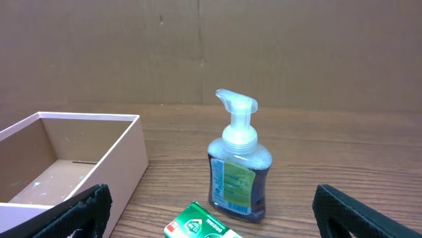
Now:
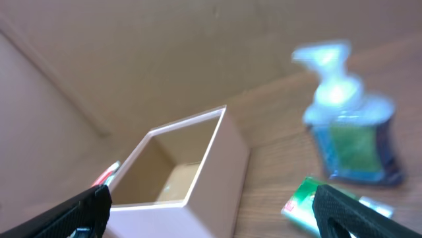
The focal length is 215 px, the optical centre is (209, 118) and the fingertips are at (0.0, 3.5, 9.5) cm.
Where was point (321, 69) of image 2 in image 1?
[234, 113]
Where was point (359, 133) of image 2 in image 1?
[244, 173]
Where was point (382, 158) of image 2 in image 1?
[253, 197]
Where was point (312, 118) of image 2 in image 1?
[215, 150]
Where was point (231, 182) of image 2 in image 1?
[121, 191]
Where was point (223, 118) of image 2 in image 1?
[134, 124]
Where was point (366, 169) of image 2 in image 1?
[241, 204]
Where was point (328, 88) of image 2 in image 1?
[234, 130]
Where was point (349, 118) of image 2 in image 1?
[241, 159]
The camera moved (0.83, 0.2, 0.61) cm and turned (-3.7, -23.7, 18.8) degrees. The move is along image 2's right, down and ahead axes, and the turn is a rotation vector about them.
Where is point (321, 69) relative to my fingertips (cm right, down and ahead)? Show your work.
Match in image 1: (234, 113)
Lens distortion: small
With the camera's turn undone = (234, 113) rotated by (3.7, 23.7, -18.8) degrees = (327, 72)
Shift in x = 327 − 321 = 6 px, too small to triangulate
Estimated depth ≈ 20.4 cm
Right of the camera ≈ 10.8 cm
Down from the camera ≈ -4.6 cm
From the fingertips = (right, down, depth) − fingertips = (10.8, -4.6, 20.4) − (0.0, 3.5, 9.5) = (10.8, -8.1, 10.9) cm
Between the fingers? no
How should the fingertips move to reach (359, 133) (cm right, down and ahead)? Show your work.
Match in image 1: (244, 173)
Lens distortion: small
With the camera's turn undone = (244, 173) rotated by (3.7, 23.7, -18.8) degrees = (363, 135)
Shift in x = 363 − 359 = 4 px, too small to triangulate
Estimated depth ≈ 20.7 cm
Right of the camera ≈ 14.7 cm
Down from the camera ≈ 1.5 cm
From the fingertips = (right, down, depth) − fingertips = (14.7, 1.5, 20.7) − (0.0, 3.5, 9.5) = (14.7, -2.0, 11.2) cm
Between the fingers? no
